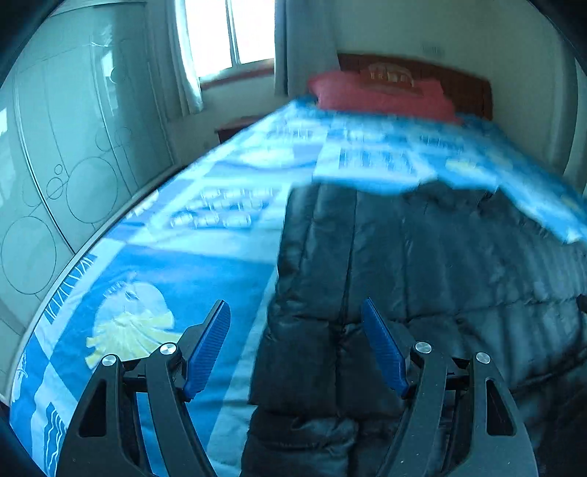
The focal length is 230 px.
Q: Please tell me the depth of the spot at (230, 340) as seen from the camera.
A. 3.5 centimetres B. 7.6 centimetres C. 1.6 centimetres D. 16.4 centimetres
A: D
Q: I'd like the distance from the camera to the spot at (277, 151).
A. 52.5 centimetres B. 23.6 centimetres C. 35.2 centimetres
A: A
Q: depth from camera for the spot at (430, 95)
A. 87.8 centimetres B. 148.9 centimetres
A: A
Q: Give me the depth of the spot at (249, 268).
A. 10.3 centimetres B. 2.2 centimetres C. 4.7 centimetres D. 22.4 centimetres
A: D
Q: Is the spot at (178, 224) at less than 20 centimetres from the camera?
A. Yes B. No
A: B
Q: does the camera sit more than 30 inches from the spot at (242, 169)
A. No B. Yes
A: A
